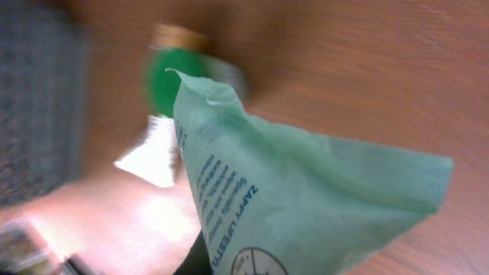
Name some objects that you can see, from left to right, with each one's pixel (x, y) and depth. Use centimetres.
1. gray woven mat: [43, 54], 39.7 cm
2. green bottle: [176, 47], 22.0 cm

